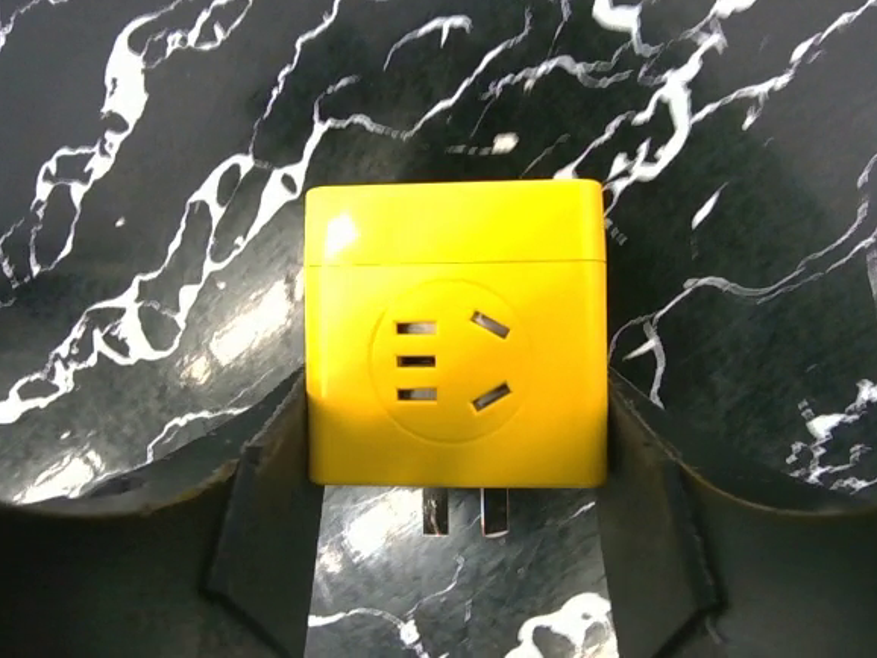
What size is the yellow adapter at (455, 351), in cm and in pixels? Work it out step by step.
Actual size ~ 5.8 cm
Opposite edges: (453, 183), (457, 485)
Size in the image = sqrt((457 - 453)**2 + (485 - 183)**2) = 302 px
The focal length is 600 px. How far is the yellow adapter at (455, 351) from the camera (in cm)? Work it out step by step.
Distance from the camera = focal length * actual size / size in the image = 600 * 5.8 / 302 = 11.5 cm
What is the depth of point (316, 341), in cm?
11.7
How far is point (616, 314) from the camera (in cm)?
16.8
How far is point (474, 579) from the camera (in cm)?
17.3
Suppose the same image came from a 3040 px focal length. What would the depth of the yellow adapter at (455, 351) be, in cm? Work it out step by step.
Distance from the camera = focal length * actual size / size in the image = 3040 * 5.8 / 302 = 58.4 cm
